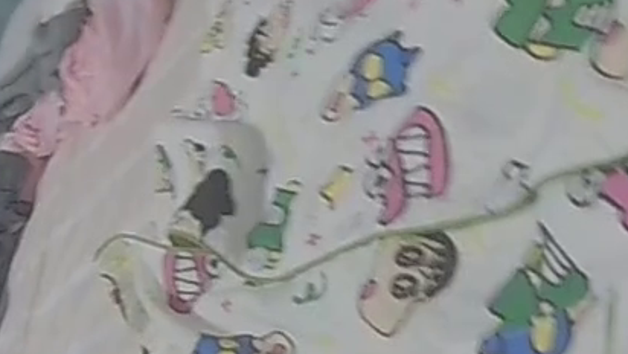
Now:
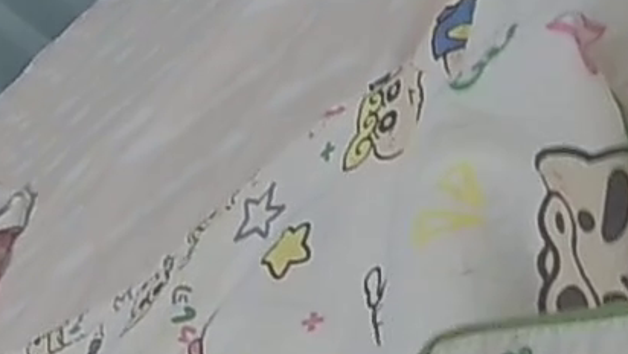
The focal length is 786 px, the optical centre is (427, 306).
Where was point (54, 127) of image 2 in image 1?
out of view
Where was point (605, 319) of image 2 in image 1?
out of view
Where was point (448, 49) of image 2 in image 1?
out of view
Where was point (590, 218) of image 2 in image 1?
out of view
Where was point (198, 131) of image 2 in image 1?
out of view
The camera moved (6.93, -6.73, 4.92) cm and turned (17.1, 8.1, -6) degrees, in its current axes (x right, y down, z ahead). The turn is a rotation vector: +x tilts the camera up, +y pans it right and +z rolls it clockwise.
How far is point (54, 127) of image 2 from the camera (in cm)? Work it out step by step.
Match in image 1: out of view, so can't triangulate
Depth by eye: about 85.5 cm
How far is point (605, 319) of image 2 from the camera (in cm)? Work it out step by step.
Match in image 1: out of view, so can't triangulate
Depth by eye: about 15.4 cm
